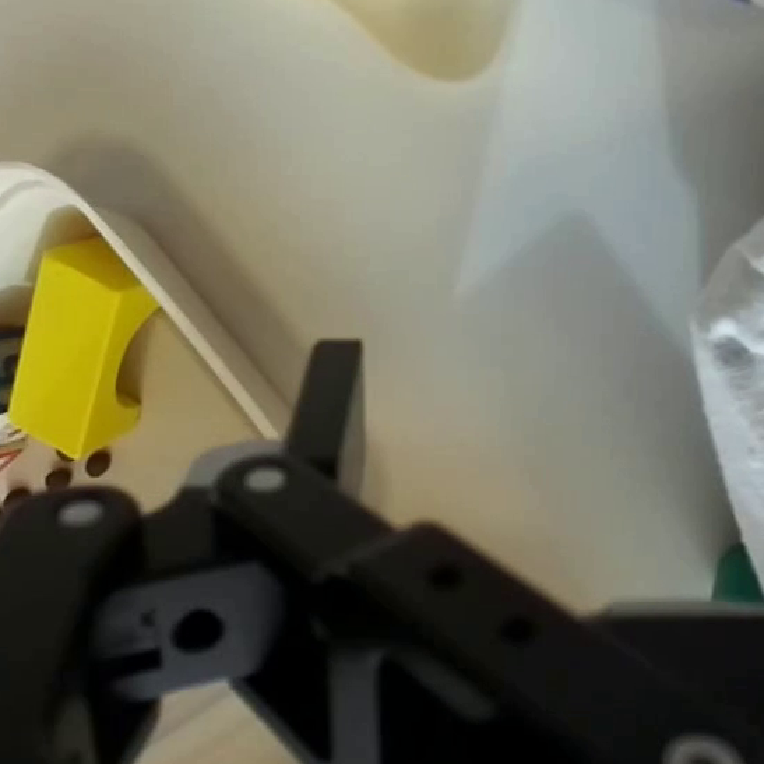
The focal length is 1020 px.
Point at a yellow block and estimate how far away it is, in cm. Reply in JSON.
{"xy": [71, 408], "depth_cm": 32.0}
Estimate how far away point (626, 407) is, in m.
0.291
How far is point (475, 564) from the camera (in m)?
0.093
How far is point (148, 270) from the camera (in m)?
0.285
